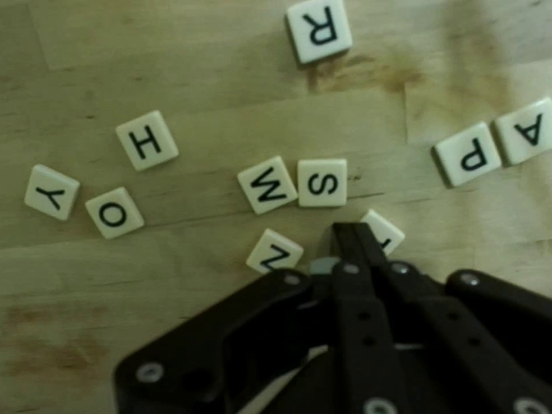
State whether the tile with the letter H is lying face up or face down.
face up

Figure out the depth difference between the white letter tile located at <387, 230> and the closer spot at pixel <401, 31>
2.8 centimetres

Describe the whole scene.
Several white letter tiles are scattered over a wooden surface, with letters such as R, H, Y, O, W, S, P and A showing. A black mechanical gripper reaches in from the bottom of the view and partly covers one of the tiles.

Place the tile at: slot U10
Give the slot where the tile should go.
U10

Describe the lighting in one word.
dim

